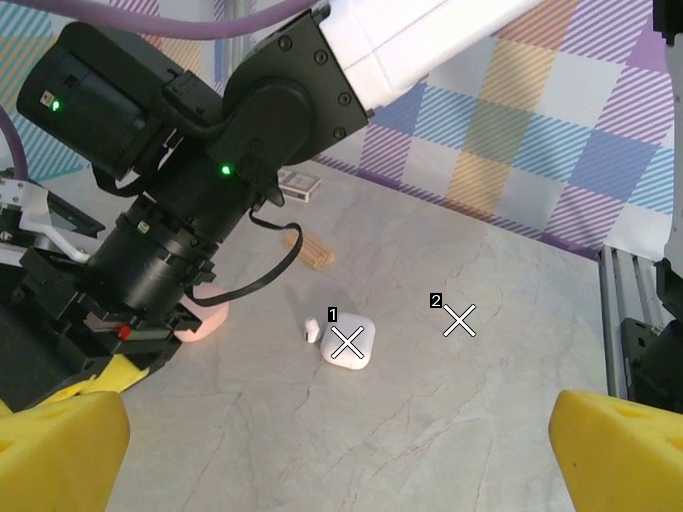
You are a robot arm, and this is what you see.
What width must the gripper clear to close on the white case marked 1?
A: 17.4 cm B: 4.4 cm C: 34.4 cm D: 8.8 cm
B
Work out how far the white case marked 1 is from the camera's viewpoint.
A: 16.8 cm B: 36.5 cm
B
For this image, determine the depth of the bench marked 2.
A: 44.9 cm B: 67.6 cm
A
